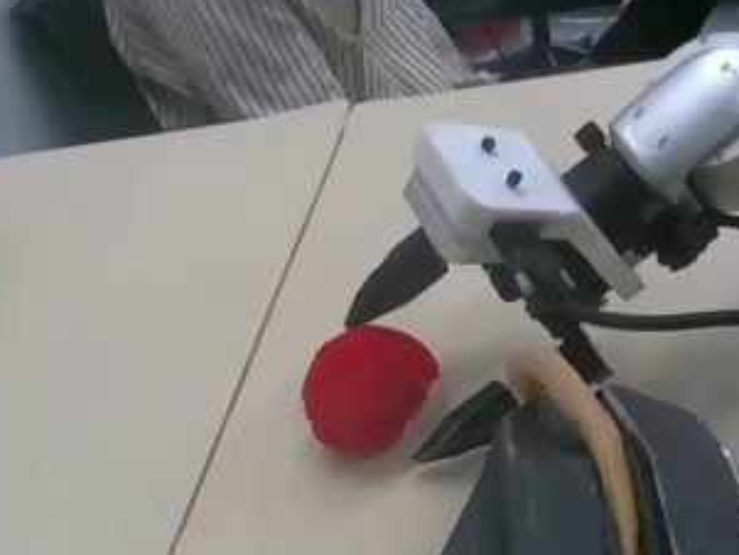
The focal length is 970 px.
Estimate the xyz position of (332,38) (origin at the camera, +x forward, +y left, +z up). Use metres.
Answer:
(0.991, 0.034, 0.237)

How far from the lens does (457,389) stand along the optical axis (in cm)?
44.5

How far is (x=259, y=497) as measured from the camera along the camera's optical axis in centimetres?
41.4

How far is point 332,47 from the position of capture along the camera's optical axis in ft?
3.269

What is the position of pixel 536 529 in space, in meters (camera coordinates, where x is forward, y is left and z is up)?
(0.065, -0.011, -0.017)

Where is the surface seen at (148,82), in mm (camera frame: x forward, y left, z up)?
(1003, 216, 192)

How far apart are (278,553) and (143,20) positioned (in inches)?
27.14

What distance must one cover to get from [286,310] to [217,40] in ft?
1.529

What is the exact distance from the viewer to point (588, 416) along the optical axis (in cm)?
7.8

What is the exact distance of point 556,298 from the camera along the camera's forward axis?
334mm

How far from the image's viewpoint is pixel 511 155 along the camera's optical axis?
355 millimetres

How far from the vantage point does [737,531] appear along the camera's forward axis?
6.5 centimetres

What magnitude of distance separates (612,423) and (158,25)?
0.923 m

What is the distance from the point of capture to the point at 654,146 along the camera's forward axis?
34.7 centimetres

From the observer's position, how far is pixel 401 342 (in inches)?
16.87
